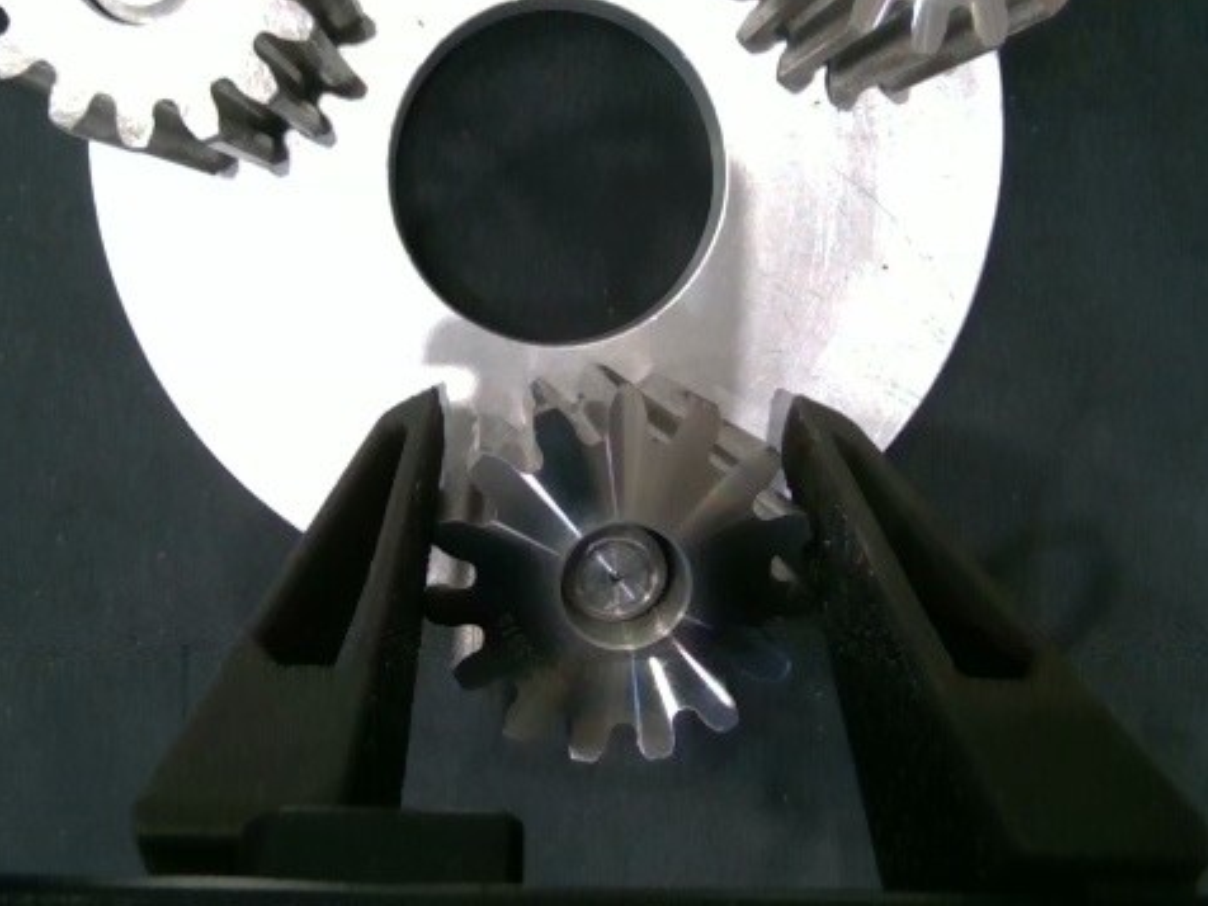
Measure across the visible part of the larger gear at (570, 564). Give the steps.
Actual span ≈ 4.7 cm
Opposite edges: (437, 537), (792, 611)
Span in pixels = √((792 - 437)² + (611 - 537)²) = 363 px
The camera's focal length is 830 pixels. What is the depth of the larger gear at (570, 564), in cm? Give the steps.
Distance from the camera = focal length × actual span / span in pixels = 830 × 4.7 / 363 = 10.7 cm
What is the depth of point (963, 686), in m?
0.077
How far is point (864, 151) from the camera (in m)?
0.126
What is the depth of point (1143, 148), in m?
0.136
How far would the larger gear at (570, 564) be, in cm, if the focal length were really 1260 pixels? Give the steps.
Distance from the camera = focal length × actual span / span in pixels = 1260 × 4.7 / 363 = 16.3 cm
